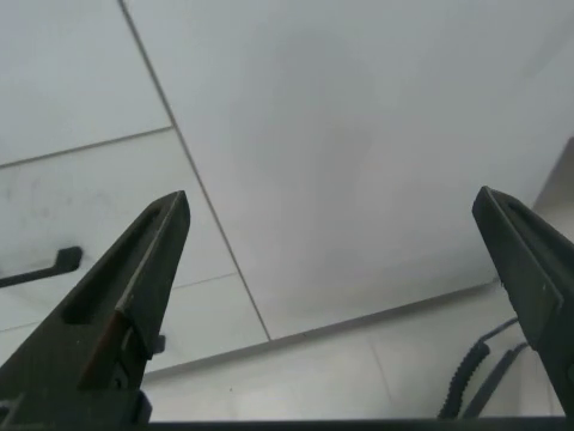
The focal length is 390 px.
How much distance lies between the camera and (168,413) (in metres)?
0.68

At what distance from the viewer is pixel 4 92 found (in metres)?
0.26

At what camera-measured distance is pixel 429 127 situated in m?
0.36

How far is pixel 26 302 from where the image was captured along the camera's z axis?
0.43 meters

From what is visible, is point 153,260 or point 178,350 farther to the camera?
point 178,350

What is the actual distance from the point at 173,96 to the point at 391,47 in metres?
0.16

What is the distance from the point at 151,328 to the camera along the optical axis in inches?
3.81

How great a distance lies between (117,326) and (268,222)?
32.6 centimetres

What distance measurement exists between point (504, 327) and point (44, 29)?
0.78 m

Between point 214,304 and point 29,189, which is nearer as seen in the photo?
point 29,189

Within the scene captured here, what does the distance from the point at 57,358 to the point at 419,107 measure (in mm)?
329

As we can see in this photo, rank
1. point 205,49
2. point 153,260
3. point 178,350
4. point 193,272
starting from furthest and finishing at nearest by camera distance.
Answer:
point 178,350 → point 193,272 → point 205,49 → point 153,260

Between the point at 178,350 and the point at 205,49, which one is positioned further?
the point at 178,350

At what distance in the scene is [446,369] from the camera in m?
0.67

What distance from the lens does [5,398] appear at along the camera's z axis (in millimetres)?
66

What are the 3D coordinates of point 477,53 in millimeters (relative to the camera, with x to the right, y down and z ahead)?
(153, -131, 307)

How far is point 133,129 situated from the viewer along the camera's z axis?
0.29m

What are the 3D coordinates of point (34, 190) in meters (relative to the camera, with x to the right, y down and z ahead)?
(-0.202, -0.019, 0.318)

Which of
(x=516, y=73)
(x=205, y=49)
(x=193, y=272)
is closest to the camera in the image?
(x=205, y=49)

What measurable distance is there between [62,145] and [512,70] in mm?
369

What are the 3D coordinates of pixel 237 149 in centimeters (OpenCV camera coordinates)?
(-4.1, -5.5, 32.7)

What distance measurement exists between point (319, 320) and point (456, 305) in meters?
0.30

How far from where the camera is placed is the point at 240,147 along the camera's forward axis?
0.33m
